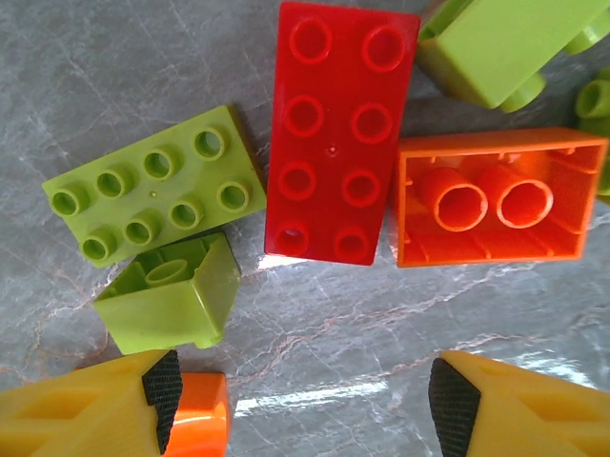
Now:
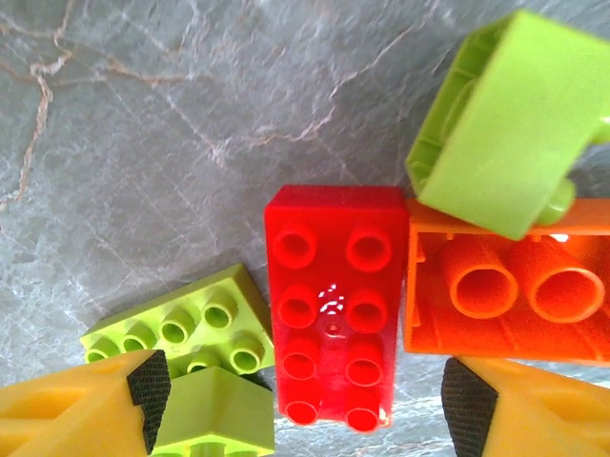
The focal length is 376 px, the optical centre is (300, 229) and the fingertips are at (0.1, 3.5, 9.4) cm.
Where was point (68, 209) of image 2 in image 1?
[37, 23]
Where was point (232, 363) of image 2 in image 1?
[218, 199]
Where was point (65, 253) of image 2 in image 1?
[27, 81]
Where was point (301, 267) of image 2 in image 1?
[316, 63]
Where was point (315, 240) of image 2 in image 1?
[331, 35]
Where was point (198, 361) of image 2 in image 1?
[181, 200]
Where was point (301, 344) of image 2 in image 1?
[303, 158]
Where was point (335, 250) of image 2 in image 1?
[349, 49]
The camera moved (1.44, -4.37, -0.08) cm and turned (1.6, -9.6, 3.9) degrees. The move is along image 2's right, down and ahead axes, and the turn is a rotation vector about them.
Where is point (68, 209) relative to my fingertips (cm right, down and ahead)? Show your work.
In image 1: (37, 23)
Lens distortion: small
Without the rotation = (37, 23) rotated by (-1.6, 9.6, -3.9) degrees = (113, 69)
Disparity in y = 69 − 209 = -140 px
Pixels from centre = 69 − 229 = -160 px
Depth = (focal length × move down − pixels from centre × move ahead) / disparity = (376 × (-4.37) − (-160) × (-0.08)) / (-140) = (-1643.12 − 12.8) / (-140) = -1655.92 / (-140) = 11.8 cm
Right of the camera = (x − centre x) × depth / focal length = (68 − 300) × 11.8 / 376 = -7.3 cm
Down from the camera = (y − centre y) × depth / focal length = (209 − 229) × 11.8 / 376 = -0.6 cm
From the fingertips = (right, down, depth) − fingertips = (-7.3, -0.6, 11.8) − (0.1, 3.5, 9.4) = (-7.4, -4.1, 2.4) cm
Between the fingers? no
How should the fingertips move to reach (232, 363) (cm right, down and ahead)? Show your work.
In image 1: (218, 199)
Lens distortion: small
Without the rotation = (218, 199) rotated by (-1.6, 9.6, -3.9) degrees = (281, 214)
Disparity in y = 214 − 363 = -149 px
Pixels from centre = 214 − 229 = -15 px
Depth = (focal length × move down − pixels from centre × move ahead) / disparity = (376 × (-4.37) − (-15) × (-0.08)) / (-149) = (-1643.12 − 1.2) / (-149) = -1644.32 / (-149) = 11.0 cm
Right of the camera = (x − centre x) × depth / focal length = (232 − 300) × 11.0 / 376 = -2.0 cm
Down from the camera = (y − centre y) × depth / focal length = (363 − 229) × 11.0 / 376 = 3.9 cm
From the fingertips = (right, down, depth) − fingertips = (-2.0, 3.9, 11.0) − (0.1, 3.5, 9.4) = (-2.1, 0.4, 1.6) cm
Between the fingers? maybe
